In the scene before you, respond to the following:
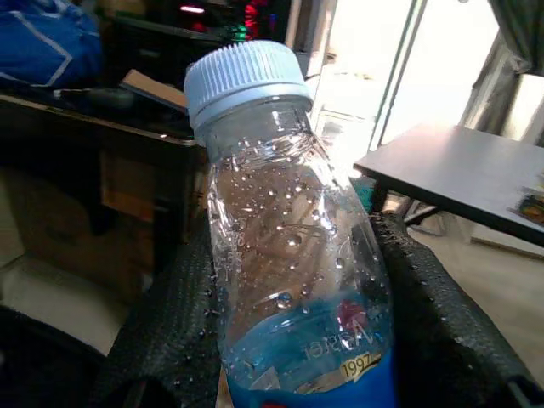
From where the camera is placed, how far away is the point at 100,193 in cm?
84.1

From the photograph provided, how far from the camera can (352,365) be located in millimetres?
65

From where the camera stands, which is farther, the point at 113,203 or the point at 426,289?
the point at 113,203

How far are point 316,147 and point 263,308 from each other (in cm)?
3.8

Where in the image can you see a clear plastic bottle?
(289,254)

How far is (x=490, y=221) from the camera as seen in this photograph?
0.490 metres

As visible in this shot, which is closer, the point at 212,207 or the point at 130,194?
the point at 212,207

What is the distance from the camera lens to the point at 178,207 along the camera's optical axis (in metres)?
0.664

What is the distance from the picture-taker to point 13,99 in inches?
26.33

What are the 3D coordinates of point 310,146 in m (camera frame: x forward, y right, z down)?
(0.080, 0.009, -0.012)

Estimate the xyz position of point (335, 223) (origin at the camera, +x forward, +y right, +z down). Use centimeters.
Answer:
(7.6, 1.4, 0.5)

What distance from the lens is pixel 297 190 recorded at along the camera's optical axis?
0.252 ft

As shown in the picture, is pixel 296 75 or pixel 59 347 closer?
pixel 296 75

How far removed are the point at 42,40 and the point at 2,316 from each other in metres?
0.649

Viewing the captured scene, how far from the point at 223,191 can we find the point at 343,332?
0.129 ft

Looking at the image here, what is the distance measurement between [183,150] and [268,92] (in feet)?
1.812

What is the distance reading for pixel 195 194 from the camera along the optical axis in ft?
2.309

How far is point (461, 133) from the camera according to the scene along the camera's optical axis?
956 mm
